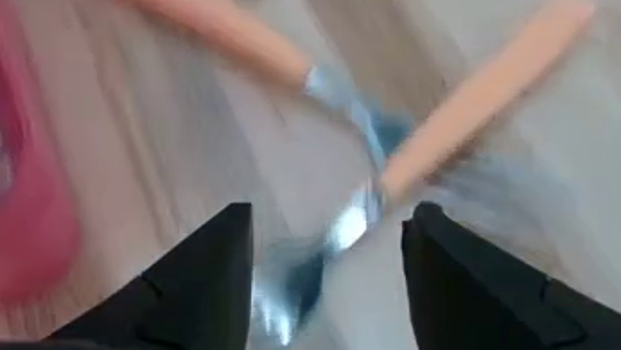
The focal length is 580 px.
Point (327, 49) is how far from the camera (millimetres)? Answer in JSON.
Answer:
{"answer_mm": 215}
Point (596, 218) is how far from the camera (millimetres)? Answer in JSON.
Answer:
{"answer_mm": 198}
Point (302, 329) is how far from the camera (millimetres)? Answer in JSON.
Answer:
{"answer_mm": 174}
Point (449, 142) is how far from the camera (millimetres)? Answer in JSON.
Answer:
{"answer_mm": 203}
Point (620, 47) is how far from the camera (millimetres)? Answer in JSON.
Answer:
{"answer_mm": 227}
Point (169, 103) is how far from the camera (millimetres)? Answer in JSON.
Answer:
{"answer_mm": 201}
